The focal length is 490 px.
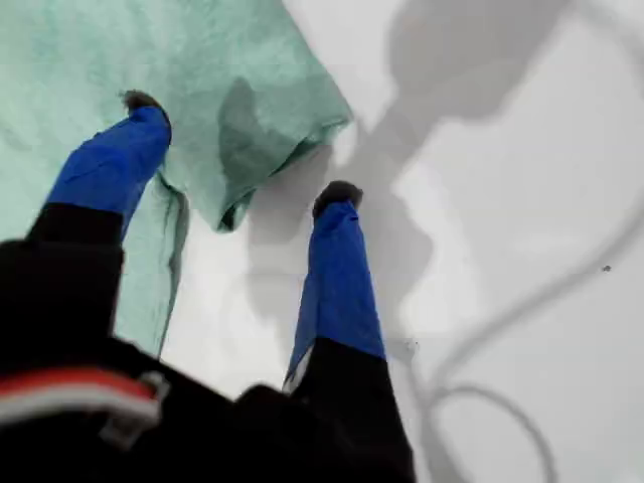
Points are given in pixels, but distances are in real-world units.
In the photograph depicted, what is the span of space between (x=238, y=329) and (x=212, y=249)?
4.8cm

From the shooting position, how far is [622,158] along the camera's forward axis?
183mm

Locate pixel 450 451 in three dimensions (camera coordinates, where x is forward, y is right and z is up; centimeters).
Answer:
(23.4, 6.2, -9.9)

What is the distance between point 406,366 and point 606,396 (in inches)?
3.26

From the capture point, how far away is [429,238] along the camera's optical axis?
0.22 metres

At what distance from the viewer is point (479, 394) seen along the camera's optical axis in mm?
222

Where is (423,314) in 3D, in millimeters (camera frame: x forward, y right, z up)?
(227, 48, -33)

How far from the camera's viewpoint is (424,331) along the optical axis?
228 mm

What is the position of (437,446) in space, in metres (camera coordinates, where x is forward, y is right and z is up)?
(0.237, 0.056, -0.098)

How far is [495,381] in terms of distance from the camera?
0.715 ft

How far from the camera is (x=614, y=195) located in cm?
18.6

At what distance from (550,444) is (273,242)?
0.16m

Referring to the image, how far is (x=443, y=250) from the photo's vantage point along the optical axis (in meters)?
0.22

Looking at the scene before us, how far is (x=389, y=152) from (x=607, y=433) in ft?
0.48

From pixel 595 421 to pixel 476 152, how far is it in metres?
0.12

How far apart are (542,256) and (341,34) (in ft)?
0.41

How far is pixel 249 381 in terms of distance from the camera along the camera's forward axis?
0.28 meters

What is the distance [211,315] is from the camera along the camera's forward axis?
0.931 feet
